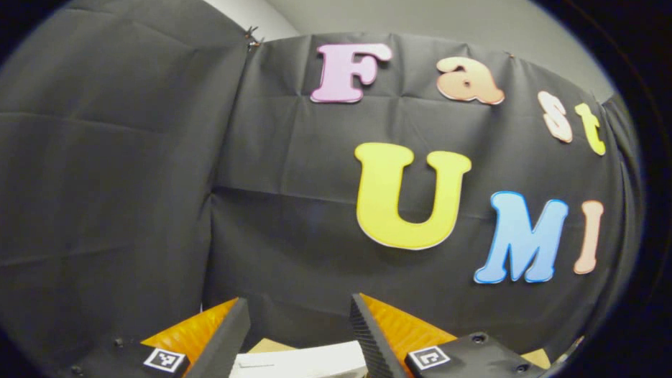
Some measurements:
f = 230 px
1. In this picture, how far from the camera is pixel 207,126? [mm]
Approximately 716 millimetres.
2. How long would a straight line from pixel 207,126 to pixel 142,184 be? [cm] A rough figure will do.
Approximately 35 centimetres.
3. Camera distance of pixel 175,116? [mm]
Approximately 583 millimetres.
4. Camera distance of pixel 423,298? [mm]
Approximately 625 millimetres.
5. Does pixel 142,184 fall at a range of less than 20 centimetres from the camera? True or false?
False.
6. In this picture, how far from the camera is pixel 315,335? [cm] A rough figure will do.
Approximately 65 centimetres.
